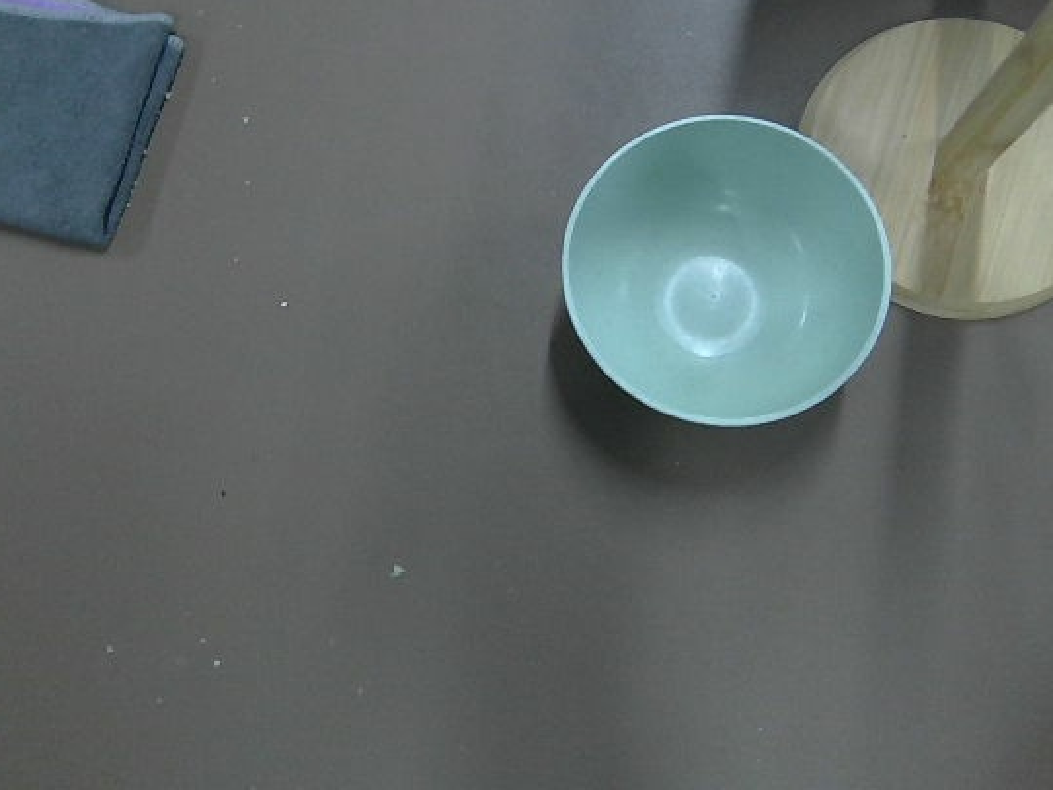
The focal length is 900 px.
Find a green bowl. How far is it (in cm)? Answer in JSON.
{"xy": [728, 252], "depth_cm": 42.1}
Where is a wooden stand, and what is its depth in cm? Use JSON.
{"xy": [974, 127], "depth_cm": 38.0}
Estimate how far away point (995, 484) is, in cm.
39.9
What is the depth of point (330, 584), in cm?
40.5
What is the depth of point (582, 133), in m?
0.45
